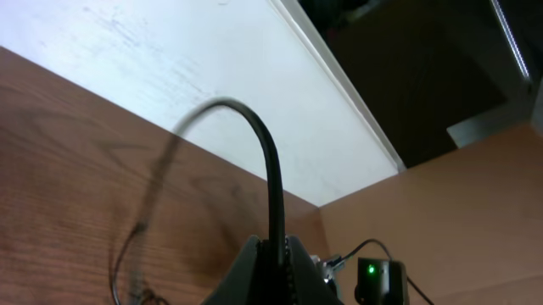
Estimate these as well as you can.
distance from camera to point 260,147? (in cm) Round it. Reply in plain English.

The distance between the lens and point 260,147 is 74 centimetres.

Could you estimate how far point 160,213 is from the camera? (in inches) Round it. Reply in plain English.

From the lens, point 160,213 is about 20 inches away.

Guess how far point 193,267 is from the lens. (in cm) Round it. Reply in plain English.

The distance between the lens and point 193,267 is 52 centimetres.

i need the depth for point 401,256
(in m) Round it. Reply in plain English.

The estimated depth of point 401,256 from the camera is 0.93 metres.

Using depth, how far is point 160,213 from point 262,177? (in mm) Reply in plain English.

The Euclidean distance from point 160,213 to point 262,177 measures 414 millimetres.

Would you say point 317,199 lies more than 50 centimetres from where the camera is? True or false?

true

